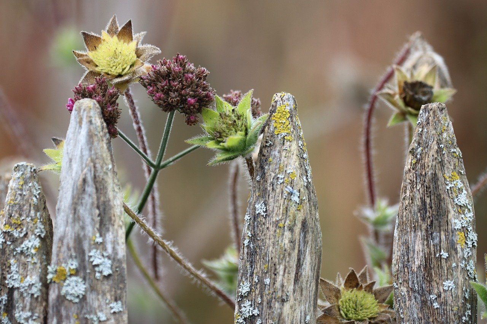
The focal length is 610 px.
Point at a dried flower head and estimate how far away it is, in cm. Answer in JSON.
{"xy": [417, 82], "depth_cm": 34.0}
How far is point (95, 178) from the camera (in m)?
0.247
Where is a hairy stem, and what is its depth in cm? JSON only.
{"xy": [147, 171], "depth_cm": 31.5}
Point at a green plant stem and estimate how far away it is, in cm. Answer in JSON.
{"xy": [154, 170], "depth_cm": 28.1}
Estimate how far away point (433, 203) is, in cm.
26.0
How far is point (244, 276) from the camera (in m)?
0.261
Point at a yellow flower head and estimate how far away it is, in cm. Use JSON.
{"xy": [115, 55], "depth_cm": 27.8}
